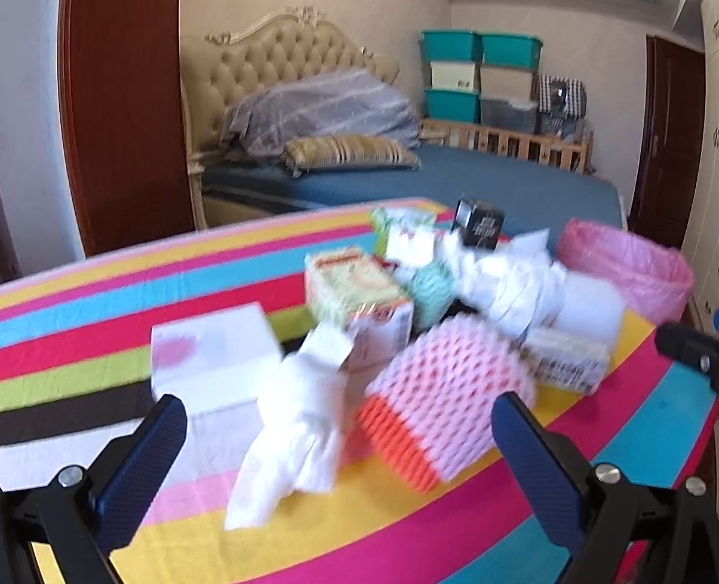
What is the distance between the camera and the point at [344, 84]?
Around 76.3 in.
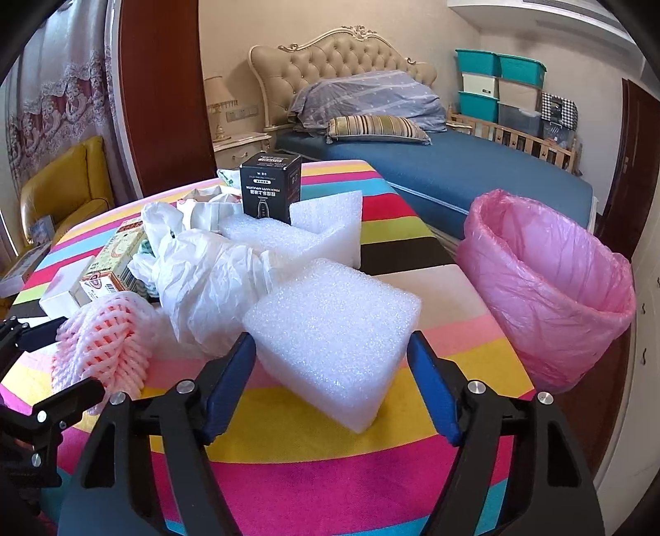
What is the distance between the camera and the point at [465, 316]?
Around 6.6 in.
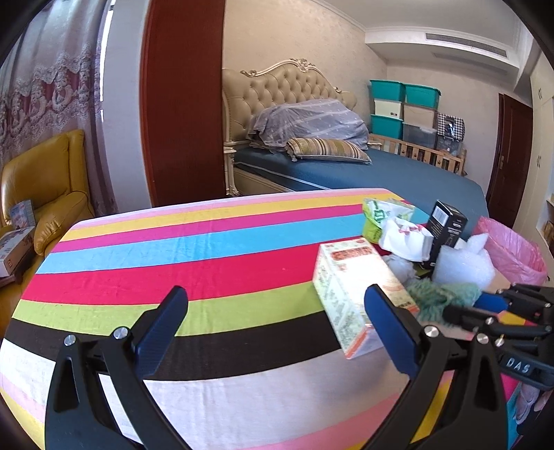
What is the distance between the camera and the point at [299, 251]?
Around 11.2 in.
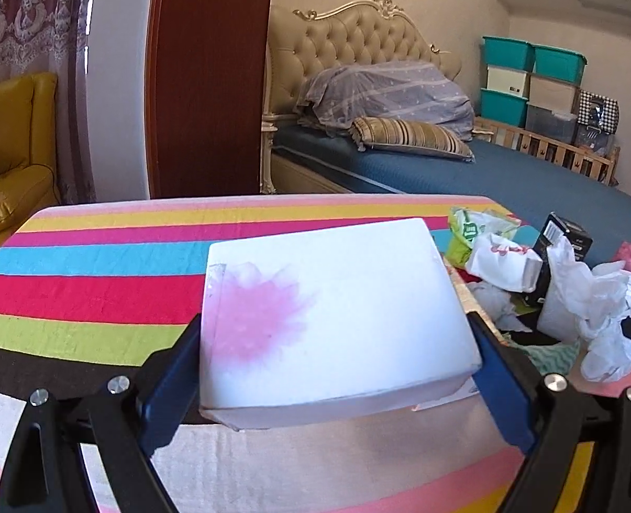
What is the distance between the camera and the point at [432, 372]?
Around 3.5 in.
